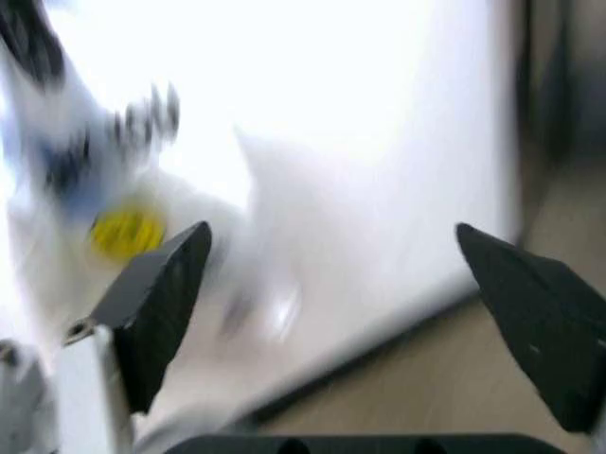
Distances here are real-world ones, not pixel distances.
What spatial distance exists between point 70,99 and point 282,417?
47.3 cm

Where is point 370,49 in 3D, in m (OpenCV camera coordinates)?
(0.086, -0.166, 0.376)

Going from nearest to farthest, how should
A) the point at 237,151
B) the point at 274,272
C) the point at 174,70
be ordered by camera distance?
the point at 174,70 < the point at 237,151 < the point at 274,272

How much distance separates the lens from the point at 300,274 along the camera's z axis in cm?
47.9

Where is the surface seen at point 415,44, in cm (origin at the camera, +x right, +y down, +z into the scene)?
(14.4, -17.3, 38.2)

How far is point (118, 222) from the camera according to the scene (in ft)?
1.19

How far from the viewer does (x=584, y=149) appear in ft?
1.97

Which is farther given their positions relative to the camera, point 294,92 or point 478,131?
point 478,131

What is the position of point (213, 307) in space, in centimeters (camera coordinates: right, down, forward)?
(-12.7, 8.6, 45.1)

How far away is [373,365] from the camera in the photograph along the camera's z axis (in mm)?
527

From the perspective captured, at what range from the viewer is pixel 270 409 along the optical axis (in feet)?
1.87

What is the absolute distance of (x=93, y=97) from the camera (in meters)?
0.32

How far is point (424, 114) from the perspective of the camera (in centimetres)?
41.9

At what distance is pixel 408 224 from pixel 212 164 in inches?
11.89

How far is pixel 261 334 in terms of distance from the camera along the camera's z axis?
519 millimetres

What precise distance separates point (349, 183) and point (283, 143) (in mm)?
106

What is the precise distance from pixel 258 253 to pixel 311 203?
3.58 inches

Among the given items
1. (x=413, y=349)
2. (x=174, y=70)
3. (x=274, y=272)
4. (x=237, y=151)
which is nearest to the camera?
(x=174, y=70)

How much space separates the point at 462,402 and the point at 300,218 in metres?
0.30

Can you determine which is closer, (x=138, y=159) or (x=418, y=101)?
(x=138, y=159)

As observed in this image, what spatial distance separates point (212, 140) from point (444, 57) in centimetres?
30.4

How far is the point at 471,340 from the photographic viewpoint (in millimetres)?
476

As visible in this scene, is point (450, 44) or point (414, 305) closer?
point (450, 44)
